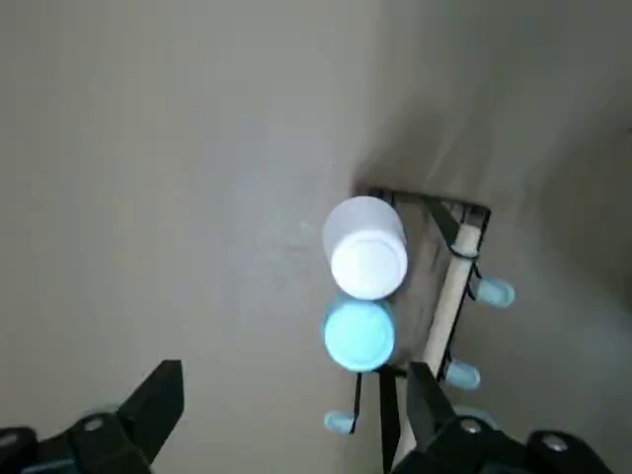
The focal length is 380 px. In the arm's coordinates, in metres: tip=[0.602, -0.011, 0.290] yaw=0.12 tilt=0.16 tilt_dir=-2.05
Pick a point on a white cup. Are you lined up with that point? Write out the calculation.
White cup: pixel (367, 248)
Spot straight below the gripper: (326, 263)
Gap right in the image ≈ 0.030 m
Gap up in the image ≈ 0.013 m
Image right, in the arm's axes = (cos(yaw), sin(yaw)) = (cos(0.12), sin(0.12)) = (0.993, 0.120)
Image up, in the arm's axes = (-sin(yaw), cos(yaw)) = (-0.120, 0.993)
Move = gap right × image right + gap up × image up = 0.030 × (0.993, 0.120) + 0.013 × (-0.120, 0.993) = (0.028, 0.017) m
Goal = tip + move = (0.602, -0.011) + (0.028, 0.017) = (0.630, 0.006) m
Length of the move = √(0.028² + 0.017²) = 0.033 m
Lined up (within 0.02 m)? 0.033 ≥ 0.02, so no
